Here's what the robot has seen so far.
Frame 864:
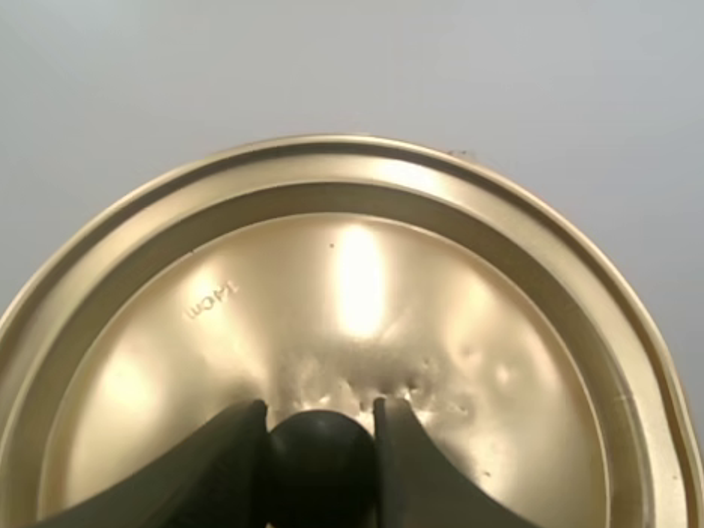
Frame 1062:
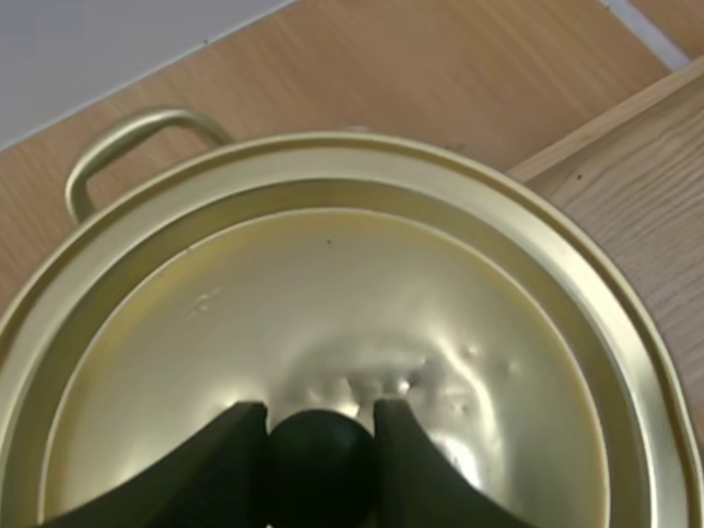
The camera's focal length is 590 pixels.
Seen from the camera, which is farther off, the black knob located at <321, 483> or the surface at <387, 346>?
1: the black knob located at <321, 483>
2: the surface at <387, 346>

2

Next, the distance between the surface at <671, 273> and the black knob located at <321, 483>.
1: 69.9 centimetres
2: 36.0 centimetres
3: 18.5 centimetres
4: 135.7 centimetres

3

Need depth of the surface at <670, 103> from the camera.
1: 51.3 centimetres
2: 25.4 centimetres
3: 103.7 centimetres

2

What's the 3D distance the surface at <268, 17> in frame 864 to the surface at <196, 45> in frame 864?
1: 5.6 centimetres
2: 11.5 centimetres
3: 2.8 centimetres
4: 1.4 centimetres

1

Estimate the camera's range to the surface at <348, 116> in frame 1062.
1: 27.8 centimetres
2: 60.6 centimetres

1

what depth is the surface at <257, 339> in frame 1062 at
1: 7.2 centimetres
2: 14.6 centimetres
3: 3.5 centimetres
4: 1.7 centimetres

2

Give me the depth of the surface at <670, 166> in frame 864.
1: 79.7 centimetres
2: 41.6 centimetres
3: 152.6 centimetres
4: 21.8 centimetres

2

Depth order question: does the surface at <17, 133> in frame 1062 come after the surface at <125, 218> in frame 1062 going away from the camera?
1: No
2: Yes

2

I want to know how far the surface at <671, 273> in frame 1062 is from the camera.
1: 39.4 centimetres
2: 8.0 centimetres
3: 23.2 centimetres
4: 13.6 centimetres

3

